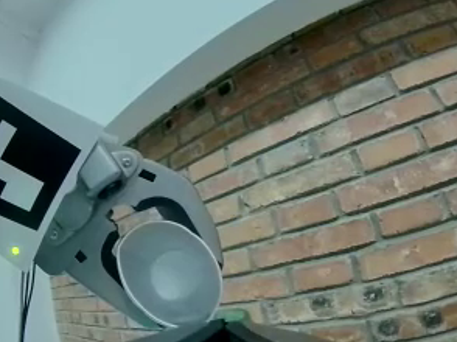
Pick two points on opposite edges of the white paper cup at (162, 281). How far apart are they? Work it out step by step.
Physical size ≈ 6.5 cm
Edge pixels: (138, 306), (203, 241)
Apparent size = √((203 − 138)² + (306 − 241)²) = 92 px
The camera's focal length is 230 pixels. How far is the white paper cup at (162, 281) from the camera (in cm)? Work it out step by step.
Depth = focal length × physical size / apparent size = 230 × 6.5 / 92 = 16.2 cm
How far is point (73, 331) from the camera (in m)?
0.883
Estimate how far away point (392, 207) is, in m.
0.340
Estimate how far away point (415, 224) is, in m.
0.317
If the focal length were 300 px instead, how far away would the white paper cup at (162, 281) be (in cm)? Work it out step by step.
Depth = focal length × physical size / apparent size = 300 × 6.5 / 92 = 21.2 cm
